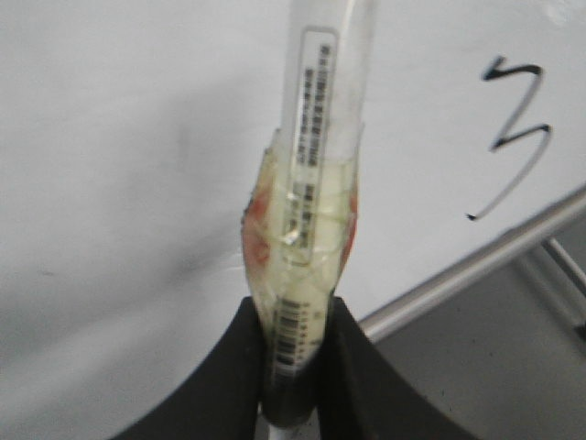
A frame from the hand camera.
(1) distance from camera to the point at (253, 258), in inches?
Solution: About 3.8 inches.
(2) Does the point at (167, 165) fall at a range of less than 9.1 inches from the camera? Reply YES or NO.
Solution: YES.
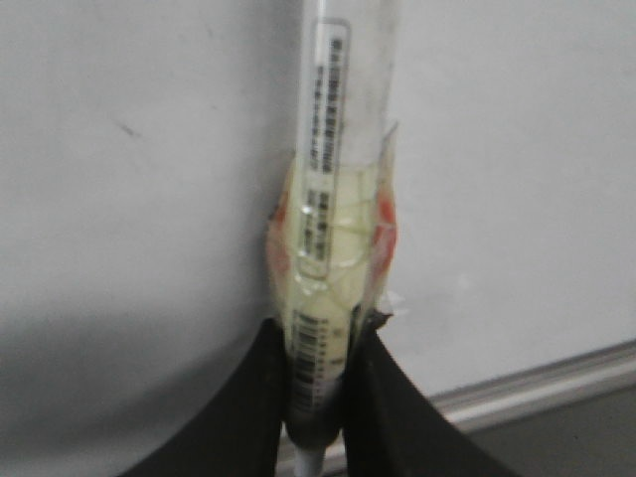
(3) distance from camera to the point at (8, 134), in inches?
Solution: About 3.8 inches.
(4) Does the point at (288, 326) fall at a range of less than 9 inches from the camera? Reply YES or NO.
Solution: YES.
